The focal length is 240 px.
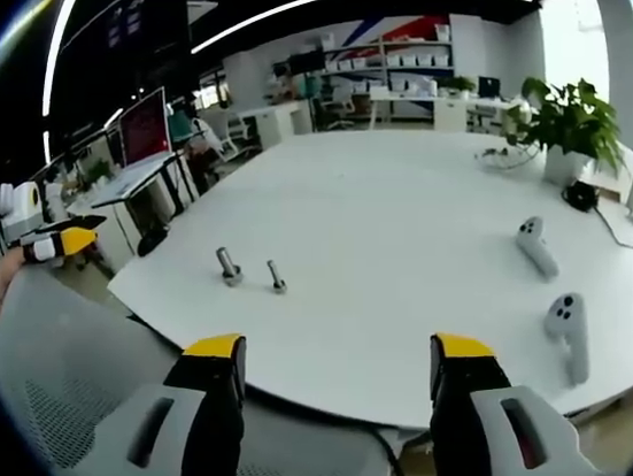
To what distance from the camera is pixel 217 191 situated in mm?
782

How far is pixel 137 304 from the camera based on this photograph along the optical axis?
0.392 meters

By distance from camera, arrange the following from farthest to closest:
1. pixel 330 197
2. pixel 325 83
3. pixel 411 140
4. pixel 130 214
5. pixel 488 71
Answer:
pixel 325 83 → pixel 488 71 → pixel 130 214 → pixel 411 140 → pixel 330 197

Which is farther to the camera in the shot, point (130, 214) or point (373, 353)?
point (130, 214)

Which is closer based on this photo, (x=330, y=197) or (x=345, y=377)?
(x=345, y=377)

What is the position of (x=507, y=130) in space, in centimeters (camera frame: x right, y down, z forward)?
(280.4, -157.2, 249.7)

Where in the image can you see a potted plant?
(569, 128)

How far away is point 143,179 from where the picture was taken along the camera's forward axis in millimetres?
568

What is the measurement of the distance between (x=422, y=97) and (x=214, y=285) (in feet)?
10.144

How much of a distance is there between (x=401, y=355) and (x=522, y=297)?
0.673ft

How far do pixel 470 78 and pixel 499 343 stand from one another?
3532 millimetres

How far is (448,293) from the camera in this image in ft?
0.977

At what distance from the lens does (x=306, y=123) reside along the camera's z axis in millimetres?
3819

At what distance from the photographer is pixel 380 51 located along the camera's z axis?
396.1cm

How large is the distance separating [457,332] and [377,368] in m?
0.110

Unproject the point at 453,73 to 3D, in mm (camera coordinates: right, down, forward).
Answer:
(2800, -3408, 3568)

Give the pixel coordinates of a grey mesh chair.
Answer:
(59, 369)

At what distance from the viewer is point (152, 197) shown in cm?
200.2

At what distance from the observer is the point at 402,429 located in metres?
0.176
